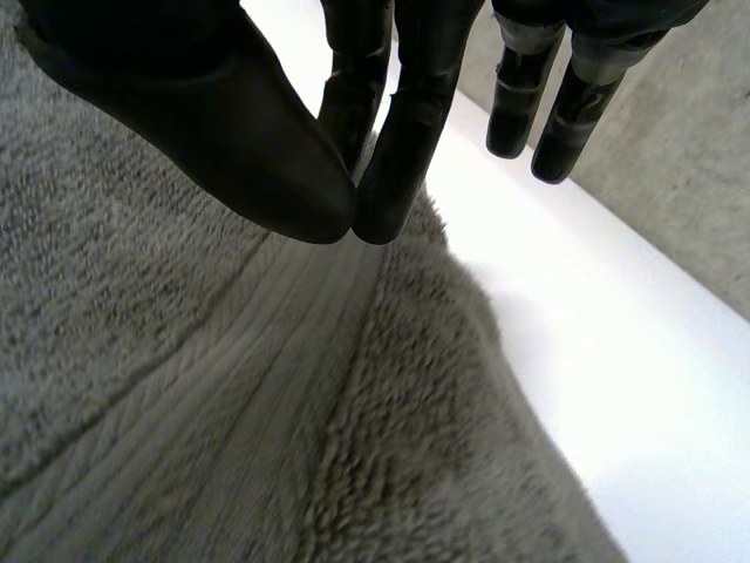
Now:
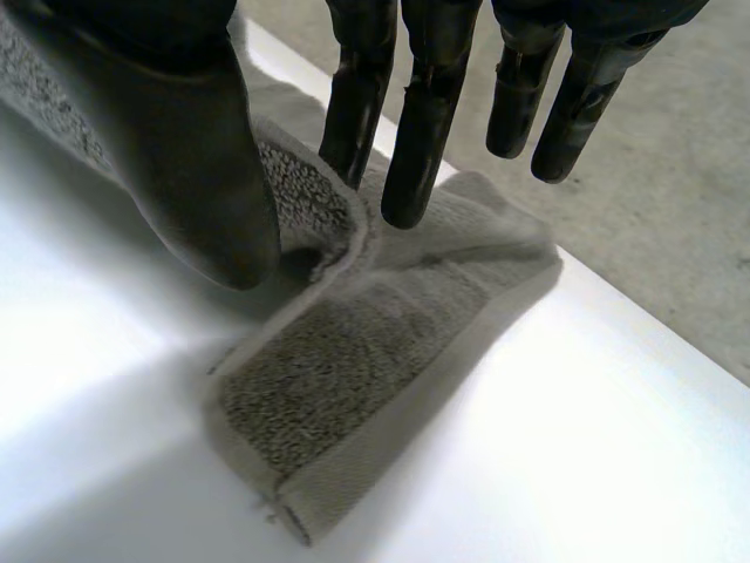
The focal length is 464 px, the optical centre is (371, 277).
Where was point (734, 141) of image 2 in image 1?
out of view
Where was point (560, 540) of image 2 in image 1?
out of view
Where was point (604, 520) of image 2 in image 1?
out of view
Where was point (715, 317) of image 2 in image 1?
out of view
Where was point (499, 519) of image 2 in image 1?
out of view
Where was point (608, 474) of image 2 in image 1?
out of view
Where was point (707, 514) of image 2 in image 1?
out of view
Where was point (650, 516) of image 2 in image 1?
out of view
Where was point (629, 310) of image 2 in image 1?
out of view
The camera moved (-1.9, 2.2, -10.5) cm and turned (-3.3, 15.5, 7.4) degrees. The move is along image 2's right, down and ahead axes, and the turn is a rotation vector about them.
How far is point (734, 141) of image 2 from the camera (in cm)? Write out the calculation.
Same point in image 1: out of view, so can't triangulate
Depth by eye ~ 49.4 cm
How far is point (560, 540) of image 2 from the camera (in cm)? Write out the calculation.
Same point in image 1: out of view, so can't triangulate
Depth by eye ~ 27.5 cm
